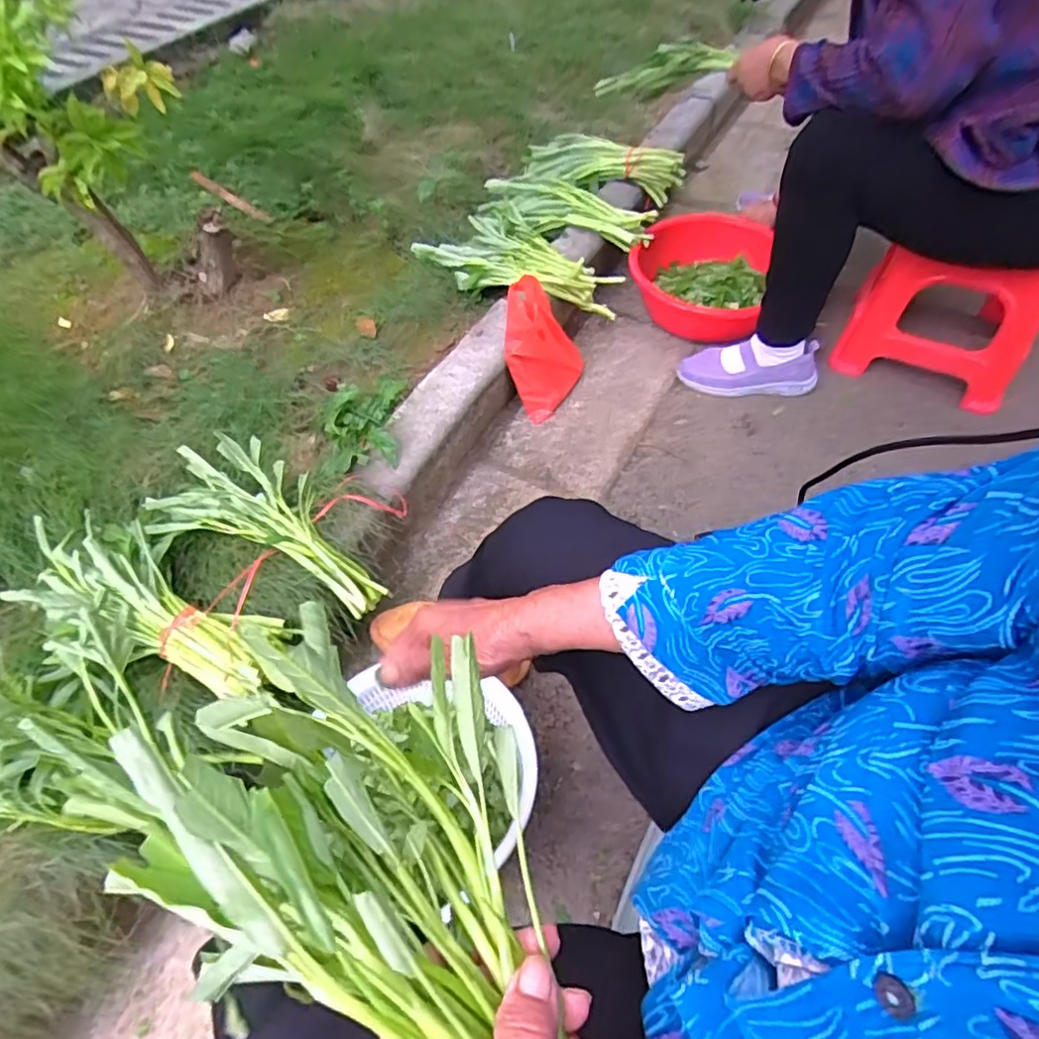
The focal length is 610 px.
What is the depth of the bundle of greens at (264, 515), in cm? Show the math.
Opposite edges: (147, 498), (385, 596)
Physical span ≈ 35.5 cm
Apparent span = √((385 − 147)² + (596 − 498)²) = 257 px
Distance from the camera = focal length × physical span / apparent span = 610 × 35.5 / 257 = 84.3 cm
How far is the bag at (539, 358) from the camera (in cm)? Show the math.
Opposite edges: (510, 286), (562, 403)
Physical span ≈ 23.9 cm
Apparent span = √((562 − 510)² + (403 − 286)²) = 128 px
Distance from the camera = focal length × physical span / apparent span = 610 × 23.9 / 128 = 113.9 cm
